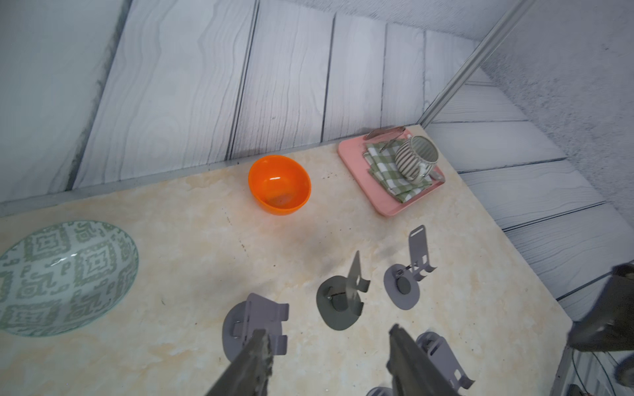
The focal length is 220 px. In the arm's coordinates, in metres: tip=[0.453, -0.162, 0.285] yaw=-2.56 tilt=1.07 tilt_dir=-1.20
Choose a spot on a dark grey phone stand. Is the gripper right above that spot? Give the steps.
Dark grey phone stand: at (258, 312)
Going straight down, the gripper lands at: (254, 352)
Offset right in the image ≈ -0.012 m
Offset up in the image ≈ 0.035 m
Image right, in the arm's axes = (cos(yaw), sin(yaw)) = (cos(-2.56), sin(-2.56)) = (-0.836, -0.549)
Image up, in the arm's axes = (-sin(yaw), cos(yaw)) = (0.549, -0.836)
Move = offset right * image right + offset up * image up = -0.012 * (-0.836, -0.549) + 0.035 * (0.549, -0.836) = (0.029, -0.023) m
New position = tip + move = (0.453, -0.162) + (0.029, -0.023) = (0.482, -0.185) m
Distance to move = sqrt(0.029^2 + (-0.023)^2) = 0.037 m
Lined up (within 0.02 m)? 0.037 >= 0.02, so no
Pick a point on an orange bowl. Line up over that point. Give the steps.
Orange bowl: at (278, 178)
Going straight down, the gripper lands at: (254, 352)
Offset right in the image ≈ -0.004 m
Offset up in the image ≈ 0.266 m
Image right, in the arm's axes = (cos(yaw), sin(yaw)) = (cos(-2.56), sin(-2.56)) = (-0.836, -0.549)
Image up, in the arm's axes = (-sin(yaw), cos(yaw)) = (0.549, -0.836)
Move = offset right * image right + offset up * image up = -0.004 * (-0.836, -0.549) + 0.266 * (0.549, -0.836) = (0.149, -0.220) m
New position = tip + move = (0.453, -0.162) + (0.149, -0.220) = (0.602, -0.382) m
Distance to move = sqrt(0.149^2 + (-0.220)^2) = 0.266 m
Lined up to begin with (within 0.02 m)? 0.266 >= 0.02, so no
